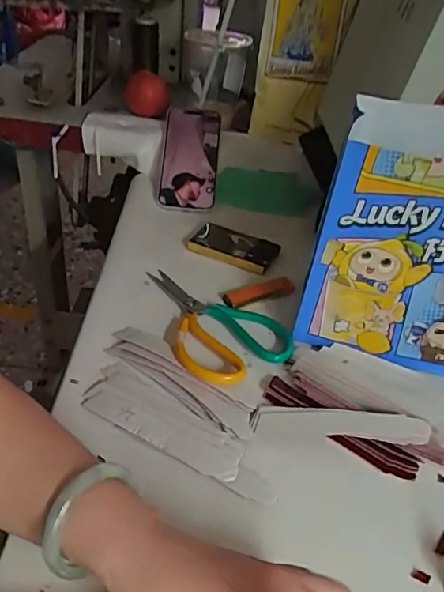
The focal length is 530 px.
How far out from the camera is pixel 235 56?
0.87 metres

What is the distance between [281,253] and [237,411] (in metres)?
0.25

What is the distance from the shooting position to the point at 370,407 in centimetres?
44.5

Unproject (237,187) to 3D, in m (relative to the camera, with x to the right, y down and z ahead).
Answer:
(0.023, -0.162, 0.806)

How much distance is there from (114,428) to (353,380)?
0.22 metres

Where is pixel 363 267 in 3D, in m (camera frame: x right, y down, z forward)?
(0.123, -0.024, 0.463)

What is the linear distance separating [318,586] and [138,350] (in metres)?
0.28

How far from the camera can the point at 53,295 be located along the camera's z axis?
4.012ft

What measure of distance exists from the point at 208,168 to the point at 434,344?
1.292ft

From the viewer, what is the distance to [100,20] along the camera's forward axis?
1.08m

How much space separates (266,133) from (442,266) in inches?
17.35

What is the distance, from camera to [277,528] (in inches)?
15.08

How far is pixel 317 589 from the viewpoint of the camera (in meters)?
0.27

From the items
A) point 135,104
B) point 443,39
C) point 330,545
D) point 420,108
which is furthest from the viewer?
point 135,104

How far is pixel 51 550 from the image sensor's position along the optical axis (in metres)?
0.29

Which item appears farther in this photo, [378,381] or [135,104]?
[135,104]

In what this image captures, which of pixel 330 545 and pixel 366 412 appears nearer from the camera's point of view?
pixel 330 545

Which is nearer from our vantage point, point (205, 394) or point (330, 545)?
point (330, 545)

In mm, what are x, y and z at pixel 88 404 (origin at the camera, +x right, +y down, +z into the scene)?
(-116, 95, 455)

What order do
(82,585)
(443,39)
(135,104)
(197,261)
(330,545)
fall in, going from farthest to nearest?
1. (135,104)
2. (197,261)
3. (443,39)
4. (330,545)
5. (82,585)

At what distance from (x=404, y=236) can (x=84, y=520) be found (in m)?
0.32

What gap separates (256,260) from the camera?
0.62 meters

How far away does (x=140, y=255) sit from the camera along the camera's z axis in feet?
2.12
